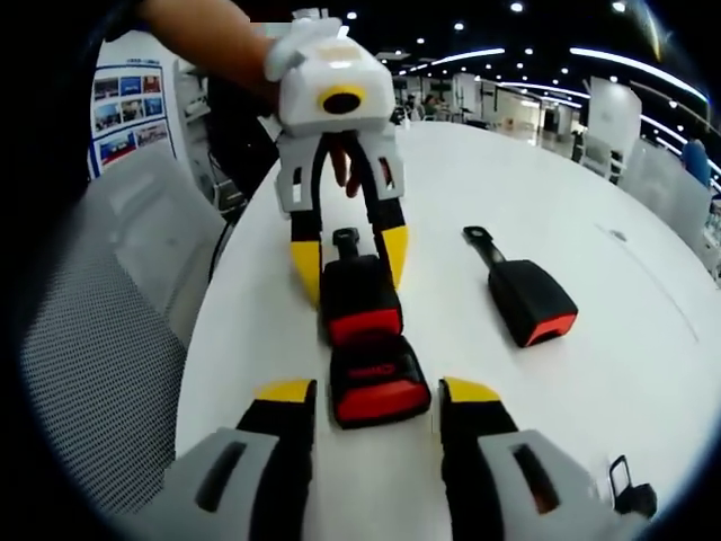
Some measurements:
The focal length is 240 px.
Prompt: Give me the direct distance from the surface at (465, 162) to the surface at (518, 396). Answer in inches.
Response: Around 20.3 inches

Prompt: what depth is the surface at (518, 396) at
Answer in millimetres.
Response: Around 112 millimetres

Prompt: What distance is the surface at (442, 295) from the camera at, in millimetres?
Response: Around 182 millimetres

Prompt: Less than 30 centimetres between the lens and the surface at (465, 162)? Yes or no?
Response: No

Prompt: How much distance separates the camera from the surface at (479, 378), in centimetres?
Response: Around 12.7 centimetres

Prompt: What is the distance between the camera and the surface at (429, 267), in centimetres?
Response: Around 20.9 centimetres

